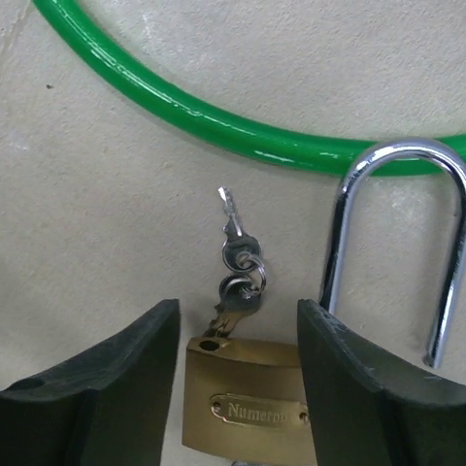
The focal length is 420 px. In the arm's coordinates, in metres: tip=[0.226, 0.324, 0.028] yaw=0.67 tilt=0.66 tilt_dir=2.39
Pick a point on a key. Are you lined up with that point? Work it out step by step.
Key: pixel (241, 300)
Going straight down, the gripper lands at: (240, 300)
Error right in the picture ≈ 0.000 m
Error up in the picture ≈ 0.000 m
Picture right, in the arm's axes = (cos(yaw), sin(yaw)) = (cos(0.67), sin(0.67)) = (0.784, 0.621)
Picture up, in the arm's axes = (-sin(yaw), cos(yaw)) = (-0.621, 0.784)
Move = error right · picture right + error up · picture up = 0.000 · (0.784, 0.621) + 0.000 · (-0.621, 0.784) = (0.000, 0.000) m
Goal = tip + move = (0.226, 0.324) + (0.000, 0.000) = (0.226, 0.324) m
Distance to move = √(0.000² + 0.000²) = 0.000 m
Lined up (within 0.02 m)? 0.000 < 0.02, so yes
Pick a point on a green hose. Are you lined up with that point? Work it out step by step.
Green hose: pixel (272, 145)
Going straight down, the gripper lands at: (240, 300)
Error right in the picture ≈ 0.011 m
Error up in the picture ≈ 0.058 m
Picture right, in the arm's axes = (cos(yaw), sin(yaw)) = (cos(0.67), sin(0.67)) = (0.784, 0.621)
Picture up, in the arm's axes = (-sin(yaw), cos(yaw)) = (-0.621, 0.784)
Move = error right · picture right + error up · picture up = 0.011 · (0.784, 0.621) + 0.058 · (-0.621, 0.784) = (-0.027, 0.052) m
Goal = tip + move = (0.226, 0.324) + (-0.027, 0.052) = (0.199, 0.376) m
Distance to move = √((-0.027)² + 0.052²) = 0.059 m
Lined up (within 0.02 m)? 0.059 ≥ 0.02, so no
